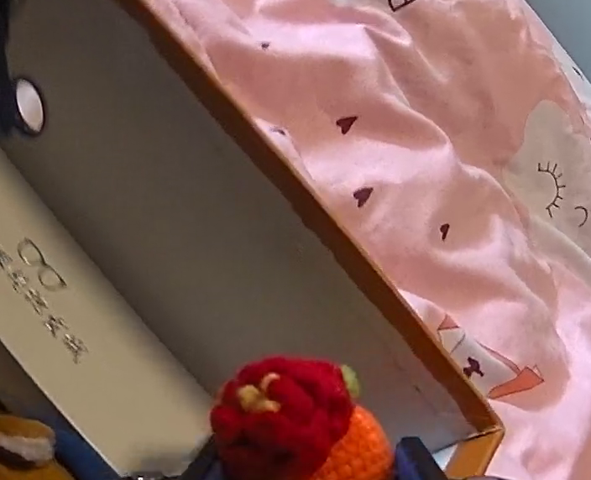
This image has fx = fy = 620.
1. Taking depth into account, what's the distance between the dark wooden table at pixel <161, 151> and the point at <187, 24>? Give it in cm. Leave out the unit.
No dark wooden table in this image.
2. What's nearer the camera in this picture, the point at <350, 328> or the point at <529, 42>?
point at <350, 328>
3. Find the real distance, not the image one, between the crocheted orange at pixel <309, 459> and the point at <94, 253>. Give it in cm. Leave out the unit.
13.3
